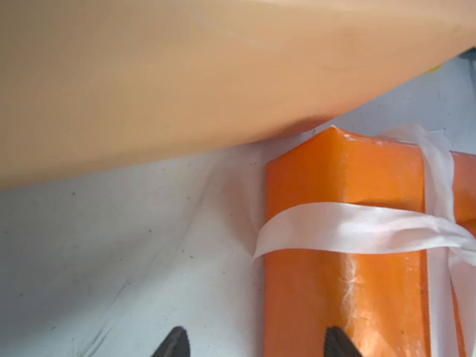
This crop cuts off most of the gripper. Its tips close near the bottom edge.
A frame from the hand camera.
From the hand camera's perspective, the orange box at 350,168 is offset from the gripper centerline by 1.5 inches up.
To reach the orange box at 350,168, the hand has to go right.
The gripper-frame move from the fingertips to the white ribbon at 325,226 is 1.1 inches to the right, 0.7 inches up and 1.6 inches forward.
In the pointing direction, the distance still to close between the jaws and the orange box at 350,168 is 2.1 inches.
